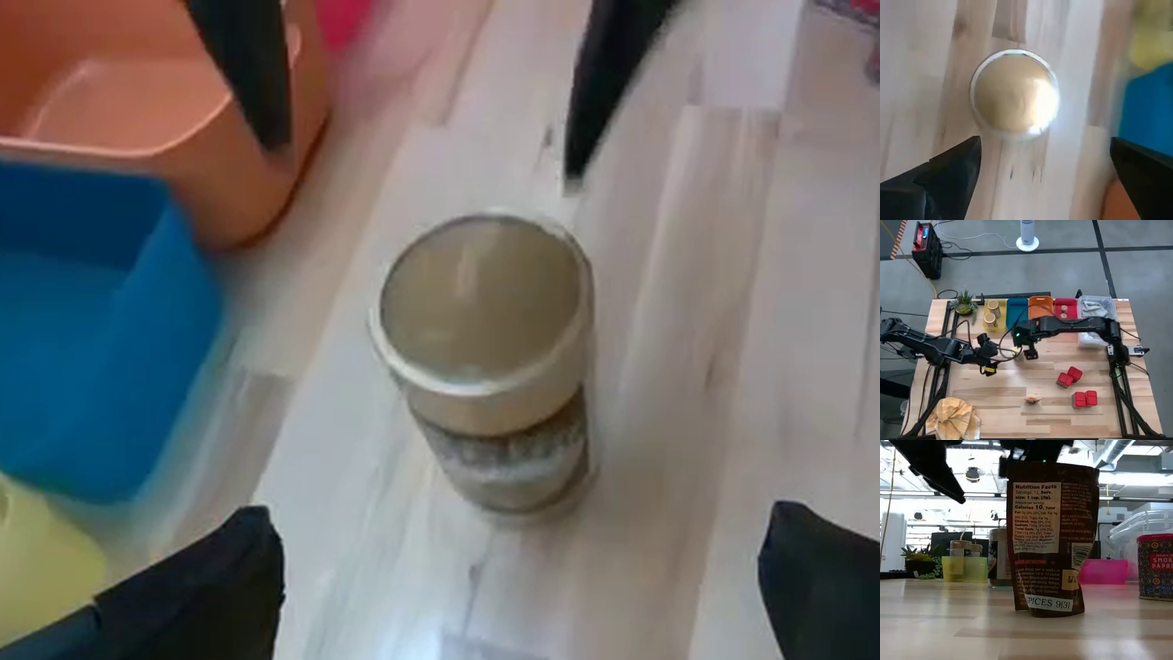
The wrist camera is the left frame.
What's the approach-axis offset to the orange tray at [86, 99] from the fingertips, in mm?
364 mm
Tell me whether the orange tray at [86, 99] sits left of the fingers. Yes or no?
yes
